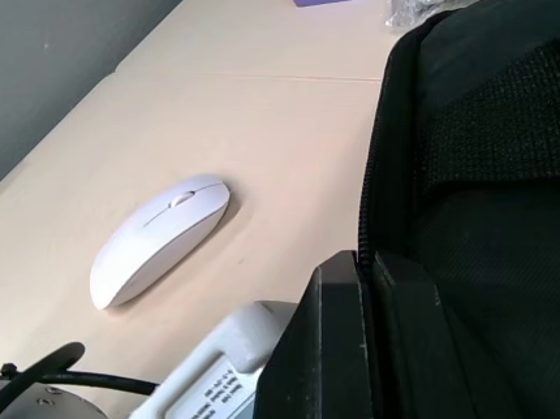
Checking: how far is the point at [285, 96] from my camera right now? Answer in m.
0.392 meters
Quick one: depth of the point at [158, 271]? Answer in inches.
12.5 inches
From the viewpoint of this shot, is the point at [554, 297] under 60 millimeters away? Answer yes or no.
no
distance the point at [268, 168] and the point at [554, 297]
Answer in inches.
10.3 inches
